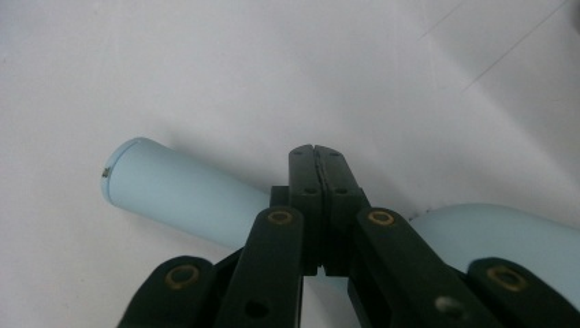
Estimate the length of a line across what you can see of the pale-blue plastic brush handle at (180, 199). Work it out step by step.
Real size ≈ 2.9 cm
Opposite edges: (170, 224), (196, 161)
Apparent size = sqrt((196 - 170)^2 + (224 - 161)^2) = 68 px
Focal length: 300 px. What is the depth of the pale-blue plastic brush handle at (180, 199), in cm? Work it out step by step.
Distance = focal length * real size / apparent size = 300 * 2.9 / 68 = 12.8 cm
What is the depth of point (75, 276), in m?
0.138
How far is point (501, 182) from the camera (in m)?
0.126
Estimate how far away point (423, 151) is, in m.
0.131
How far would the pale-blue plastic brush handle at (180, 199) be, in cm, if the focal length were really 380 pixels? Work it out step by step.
Distance = focal length * real size / apparent size = 380 * 2.9 / 68 = 16.2 cm
